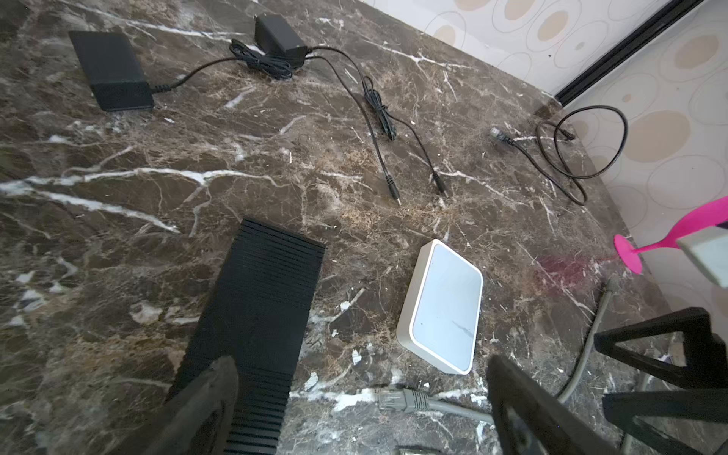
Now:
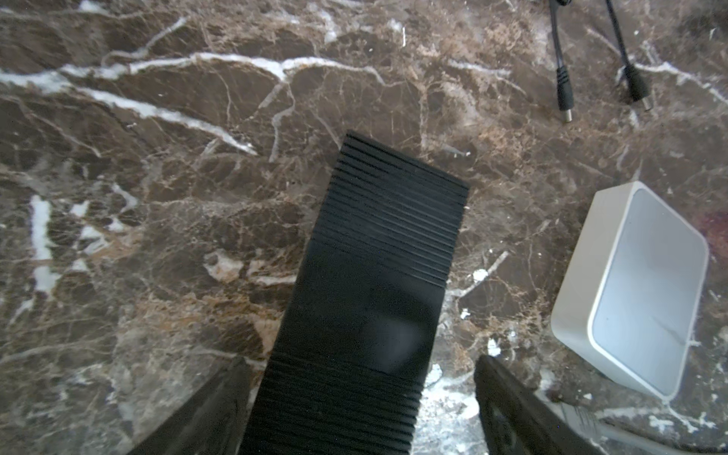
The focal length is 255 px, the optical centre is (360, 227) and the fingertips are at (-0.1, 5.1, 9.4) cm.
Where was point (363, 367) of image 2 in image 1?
[247, 367]
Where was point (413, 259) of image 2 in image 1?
[287, 293]
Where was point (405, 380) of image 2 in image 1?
[277, 373]
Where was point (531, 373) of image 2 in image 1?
[385, 372]
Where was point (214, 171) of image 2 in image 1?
[144, 245]
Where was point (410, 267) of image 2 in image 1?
[284, 298]
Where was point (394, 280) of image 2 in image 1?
[273, 306]
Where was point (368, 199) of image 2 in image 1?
[256, 257]
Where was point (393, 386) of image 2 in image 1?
[269, 377]
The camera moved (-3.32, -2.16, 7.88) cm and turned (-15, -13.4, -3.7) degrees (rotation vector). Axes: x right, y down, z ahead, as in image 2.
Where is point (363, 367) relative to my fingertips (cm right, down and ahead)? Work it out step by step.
In image 1: (247, 367)
Lens distortion: small
Corrected for the turn = (247, 367) rotated by (15, 13.4, 3.7) degrees = (314, 279)
Shift in y = 279 − 367 = -88 px
Pixels from centre = 279 − 227 = 52 px
Depth = (focal length × move down − pixels from centre × move ahead) ÷ shift = (255 × (-2.16) − 52 × 7.88) ÷ (-88) = (-550.8 − 409.76) ÷ (-88) = -960.56 ÷ (-88) = 10.9 cm
Right of the camera ≈ 0.1 cm
Down from the camera ≈ 5.6 cm
Offset = (right, down, depth) − fingertips = (0.1, 5.6, 10.9) − (-0.1, 5.1, 9.4) = (0.2, 0.5, 1.5) cm
Between the fingers? maybe
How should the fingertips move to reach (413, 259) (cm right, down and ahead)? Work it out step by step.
In image 1: (287, 293)
Lens distortion: small
Corrected for the turn = (287, 293) rotated by (15, 13.4, 3.7) degrees = (348, 221)
Shift in x = 348 − 413 = -65 px
Pixels from centre = 348 − 360 = -12 px
Depth = (focal length × move right − pixels from centre × move ahead) ÷ shift = (255 × (-3.32) − (-12) × 7.88) ÷ (-65) = (-846.6 − (-94.56)) ÷ (-65) = -752.04 ÷ (-65) = 11.6 cm
Right of the camera = (x − centre x) × depth ÷ focal length = (413 − 360) × 11.6 ÷ 255 = 2.4 cm
Down from the camera = (y − centre y) × depth ÷ focal length = (259 − 227) × 11.6 ÷ 255 = 1.5 cm
Offset = (right, down, depth) − fingertips = (2.4, 1.5, 11.6) − (-0.1, 5.1, 9.4) = (2.5, -3.6, 2.2) cm
Between the fingers? no
